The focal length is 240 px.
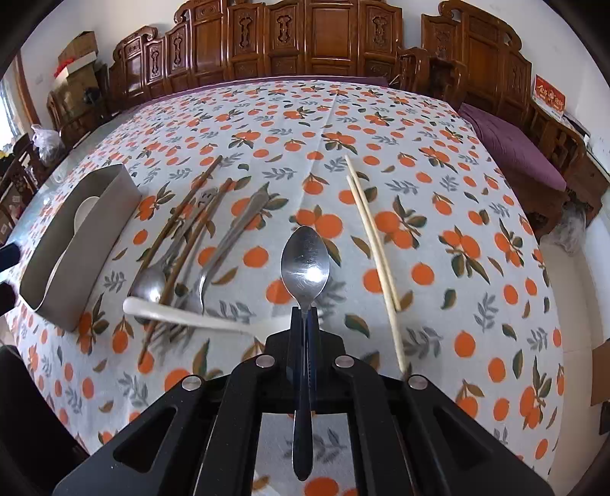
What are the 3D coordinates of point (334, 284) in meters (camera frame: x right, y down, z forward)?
(0.023, 0.020, 0.173)

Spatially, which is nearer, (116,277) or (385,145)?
(116,277)

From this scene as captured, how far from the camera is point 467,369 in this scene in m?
0.13

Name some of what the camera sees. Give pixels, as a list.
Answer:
- gray tray [80,243]

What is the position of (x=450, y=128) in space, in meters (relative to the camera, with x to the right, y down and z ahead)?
(0.281, -0.248, 0.337)

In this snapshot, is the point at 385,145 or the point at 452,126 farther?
the point at 452,126

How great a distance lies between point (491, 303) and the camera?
15.3 cm

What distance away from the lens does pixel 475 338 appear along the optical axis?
139 mm

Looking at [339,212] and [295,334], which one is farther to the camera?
[339,212]

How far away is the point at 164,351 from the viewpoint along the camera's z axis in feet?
0.48

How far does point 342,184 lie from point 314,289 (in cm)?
14.1

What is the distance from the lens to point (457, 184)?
0.783ft

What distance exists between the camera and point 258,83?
0.52 metres

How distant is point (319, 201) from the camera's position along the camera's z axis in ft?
0.73

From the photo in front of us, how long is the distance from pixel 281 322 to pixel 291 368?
8.2cm

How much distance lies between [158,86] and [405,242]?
1.81 metres

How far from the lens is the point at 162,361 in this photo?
0.461 feet
